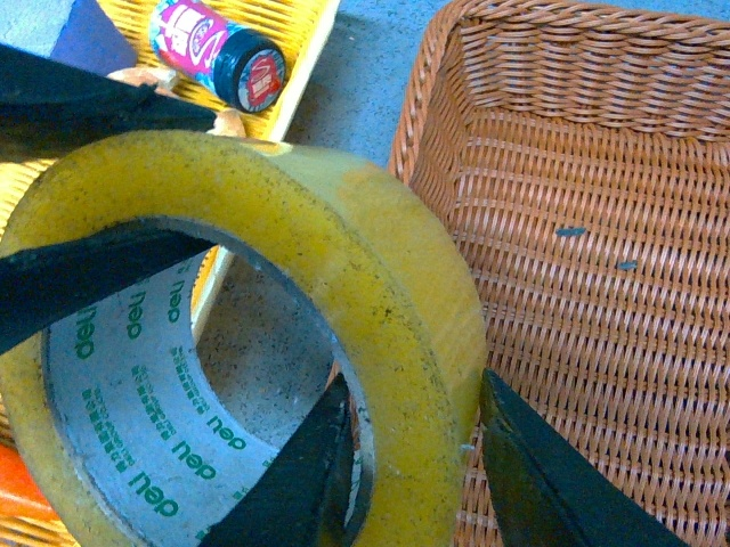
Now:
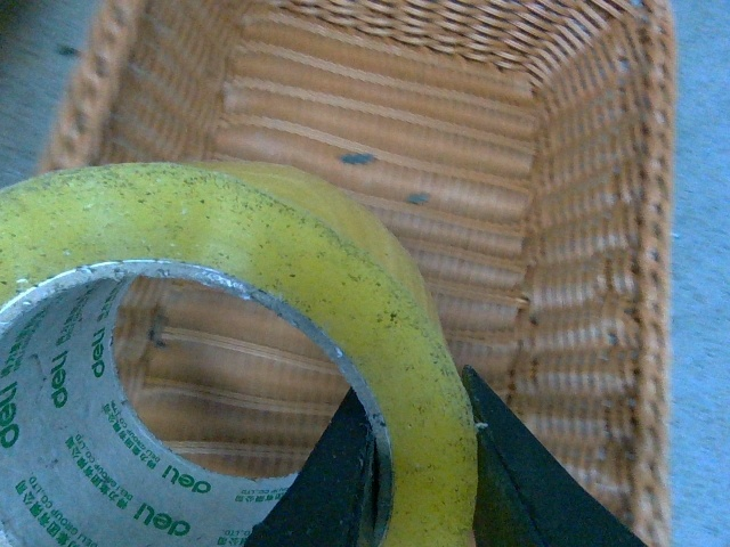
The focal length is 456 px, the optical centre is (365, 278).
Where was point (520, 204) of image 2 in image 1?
[726, 267]
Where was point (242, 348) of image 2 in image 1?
hidden
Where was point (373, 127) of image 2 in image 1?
[582, 202]
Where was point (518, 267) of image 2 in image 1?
[728, 327]
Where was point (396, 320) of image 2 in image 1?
moved
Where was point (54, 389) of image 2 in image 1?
hidden
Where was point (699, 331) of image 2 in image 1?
out of view
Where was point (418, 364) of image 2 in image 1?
moved
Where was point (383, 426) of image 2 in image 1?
moved
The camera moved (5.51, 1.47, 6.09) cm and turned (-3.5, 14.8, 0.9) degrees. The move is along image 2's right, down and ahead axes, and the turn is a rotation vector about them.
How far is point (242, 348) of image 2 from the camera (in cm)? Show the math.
In image 1: hidden, so can't triangulate
Depth by eye ~ 20.6 cm
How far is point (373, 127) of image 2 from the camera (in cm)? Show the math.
In image 1: (582, 202)
Lens distortion: small
With the camera's turn undone = (582, 202) rotated by (3.5, -14.8, -0.9) degrees = (451, 178)
Disparity in x = 451 - 373 = 78 px
Pixels from centre = 451 - 365 = 86 px
Depth = (focal length * move right - pixels from centre * move ahead) / disparity = (456 * 5.51 - 86 * 6.09) / 78 = (2512.56 - 523.74) / 78 = 1988.82 / 78 = 25.5 cm
